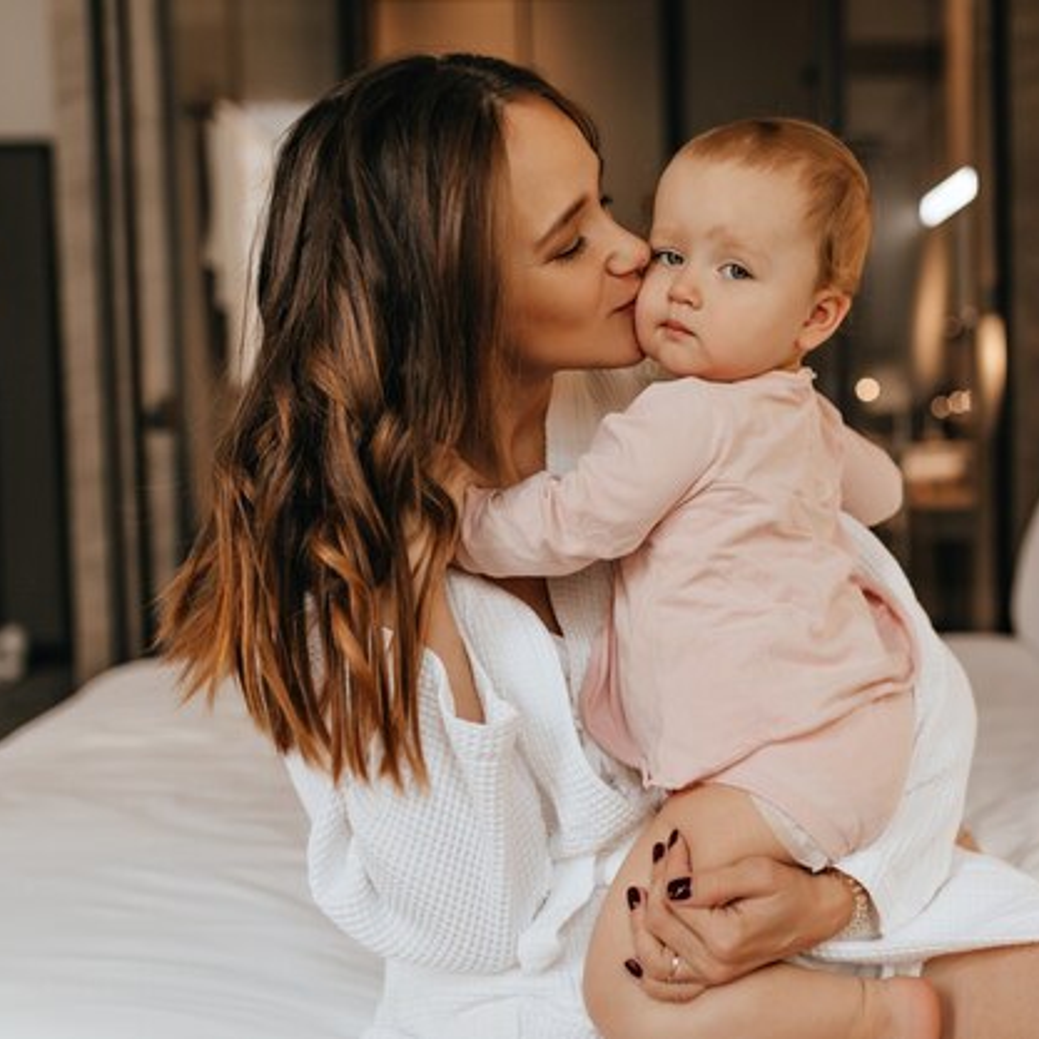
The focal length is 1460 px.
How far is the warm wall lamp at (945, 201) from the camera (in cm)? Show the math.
Edge pixels: (919, 219), (978, 175)
Actual size ≈ 20.3 cm
Size in the image = sqrt((978 - 919)^2 + (219 - 175)^2) = 74 px
Depth = focal length * actual size / size in the image = 1460 * 20.3 / 74 = 400.5 cm
